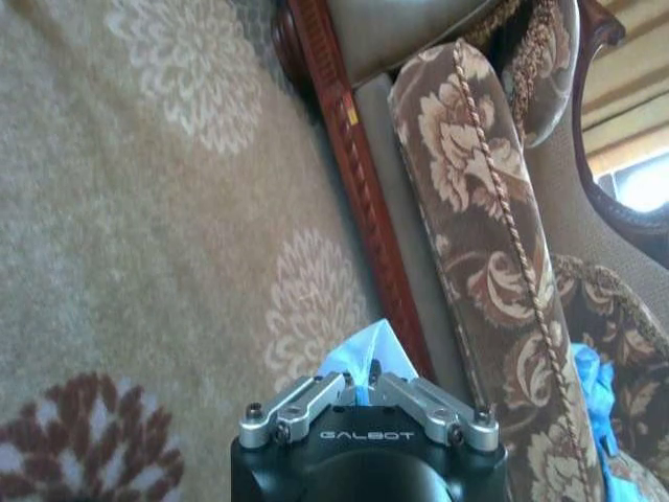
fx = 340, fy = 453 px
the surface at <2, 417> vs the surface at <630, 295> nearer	the surface at <2, 417>
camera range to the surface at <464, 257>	0.708m
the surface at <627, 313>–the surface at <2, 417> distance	1.633m
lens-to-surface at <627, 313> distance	1.221m
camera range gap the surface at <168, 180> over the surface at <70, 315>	0.142m
